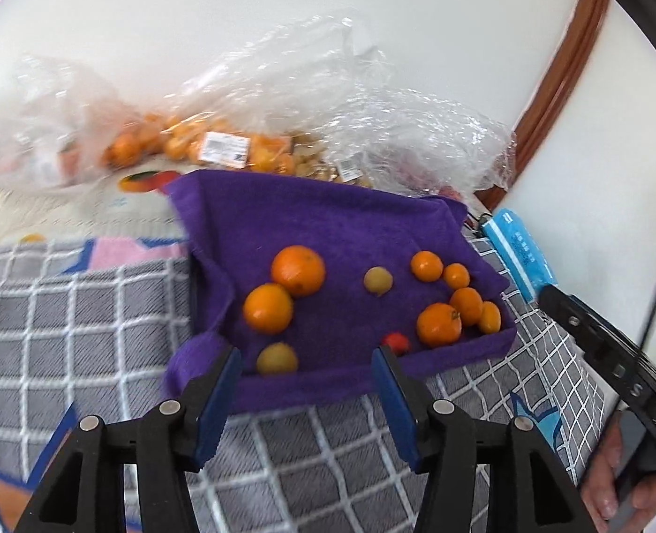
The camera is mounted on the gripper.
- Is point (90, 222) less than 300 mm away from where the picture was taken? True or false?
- true
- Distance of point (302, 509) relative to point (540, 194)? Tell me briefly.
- About 750 mm apart.
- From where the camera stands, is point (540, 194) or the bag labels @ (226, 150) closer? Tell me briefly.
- The bag labels @ (226, 150) is in front.
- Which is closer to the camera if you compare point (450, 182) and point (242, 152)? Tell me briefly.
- I'd say point (242, 152).
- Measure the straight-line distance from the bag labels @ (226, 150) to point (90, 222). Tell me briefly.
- About 171 mm, straight-line.
